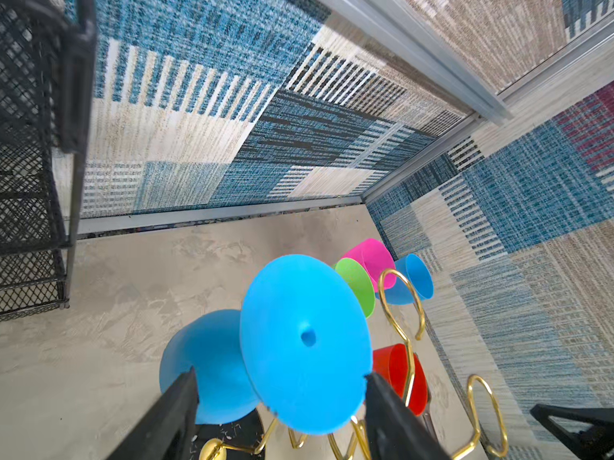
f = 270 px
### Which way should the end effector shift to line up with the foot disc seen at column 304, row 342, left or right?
Right.

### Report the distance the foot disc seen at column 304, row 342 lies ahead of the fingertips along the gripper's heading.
36 mm.

